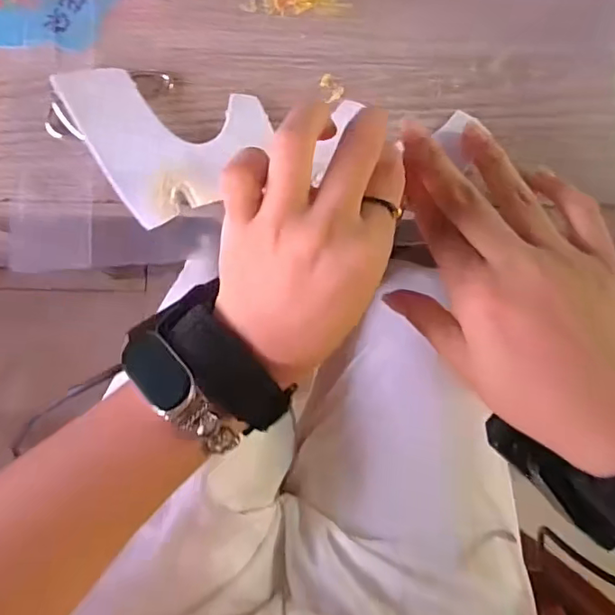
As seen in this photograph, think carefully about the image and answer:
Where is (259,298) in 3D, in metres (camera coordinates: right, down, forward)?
(-0.020, -0.004, 0.226)

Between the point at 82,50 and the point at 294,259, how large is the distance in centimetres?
16.7

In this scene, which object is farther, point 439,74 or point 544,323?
point 439,74

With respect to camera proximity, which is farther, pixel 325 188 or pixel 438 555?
pixel 438 555

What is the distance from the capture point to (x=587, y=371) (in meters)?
0.22

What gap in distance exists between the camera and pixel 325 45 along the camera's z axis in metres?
0.28

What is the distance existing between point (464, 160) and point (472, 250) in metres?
0.06

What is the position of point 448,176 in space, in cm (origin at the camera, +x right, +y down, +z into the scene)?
(6.5, -6.2, 25.4)

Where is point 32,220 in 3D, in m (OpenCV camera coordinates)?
(-0.137, -0.044, 0.258)

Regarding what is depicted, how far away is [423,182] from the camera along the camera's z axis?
0.856 ft

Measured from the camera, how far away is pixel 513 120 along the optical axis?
278mm

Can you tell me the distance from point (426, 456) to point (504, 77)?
27.6 centimetres

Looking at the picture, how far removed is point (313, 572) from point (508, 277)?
0.948 ft

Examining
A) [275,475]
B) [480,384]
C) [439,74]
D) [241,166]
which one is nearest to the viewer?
[241,166]

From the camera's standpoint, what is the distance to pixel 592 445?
0.734ft

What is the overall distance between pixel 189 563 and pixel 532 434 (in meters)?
0.26

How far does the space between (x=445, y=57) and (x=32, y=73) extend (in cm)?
21.5

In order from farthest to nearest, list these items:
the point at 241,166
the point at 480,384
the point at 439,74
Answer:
the point at 439,74
the point at 480,384
the point at 241,166

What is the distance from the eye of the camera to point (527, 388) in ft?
0.76

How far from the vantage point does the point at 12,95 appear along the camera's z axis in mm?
261

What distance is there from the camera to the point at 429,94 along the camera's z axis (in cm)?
28.0

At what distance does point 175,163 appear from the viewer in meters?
0.26

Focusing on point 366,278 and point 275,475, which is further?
point 275,475
